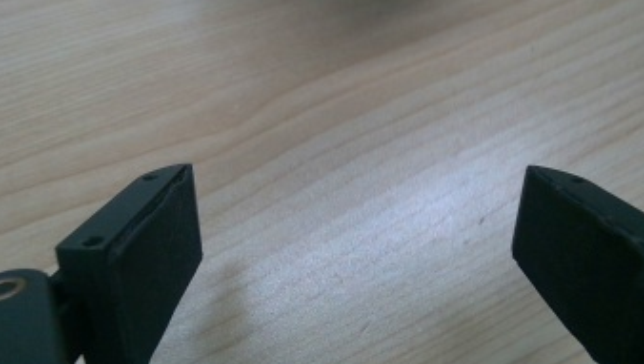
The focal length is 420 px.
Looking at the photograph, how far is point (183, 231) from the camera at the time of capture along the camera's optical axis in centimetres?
9.4

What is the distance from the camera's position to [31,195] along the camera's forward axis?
133 millimetres

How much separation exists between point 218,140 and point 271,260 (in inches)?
1.89

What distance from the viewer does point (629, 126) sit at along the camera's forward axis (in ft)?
0.491

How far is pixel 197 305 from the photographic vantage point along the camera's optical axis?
0.116 metres

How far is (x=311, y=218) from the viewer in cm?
12.9

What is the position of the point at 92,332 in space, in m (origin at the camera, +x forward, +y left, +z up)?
(0.070, 0.039, -0.025)

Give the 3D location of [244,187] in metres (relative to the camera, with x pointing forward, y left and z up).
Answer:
(0.135, 0.025, -0.002)

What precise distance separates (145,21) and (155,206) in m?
0.120

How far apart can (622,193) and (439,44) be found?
8.6 centimetres

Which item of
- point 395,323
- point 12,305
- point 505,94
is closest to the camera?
point 12,305

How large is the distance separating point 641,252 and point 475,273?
5.8 centimetres

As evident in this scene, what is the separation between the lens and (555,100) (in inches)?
6.10

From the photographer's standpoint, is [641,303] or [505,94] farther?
[505,94]

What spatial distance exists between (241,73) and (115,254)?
0.106 metres

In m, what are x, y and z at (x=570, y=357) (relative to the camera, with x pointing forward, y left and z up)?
(0.109, -0.068, -0.048)

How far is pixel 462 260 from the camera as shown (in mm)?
123

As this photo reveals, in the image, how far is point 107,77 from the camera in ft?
0.515

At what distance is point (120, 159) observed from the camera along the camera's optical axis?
0.139 m

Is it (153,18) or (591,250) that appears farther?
(153,18)

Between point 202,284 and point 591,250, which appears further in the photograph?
point 202,284

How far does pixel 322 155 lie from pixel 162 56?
7.7 centimetres

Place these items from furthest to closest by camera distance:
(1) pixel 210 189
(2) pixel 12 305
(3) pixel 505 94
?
(3) pixel 505 94 → (1) pixel 210 189 → (2) pixel 12 305
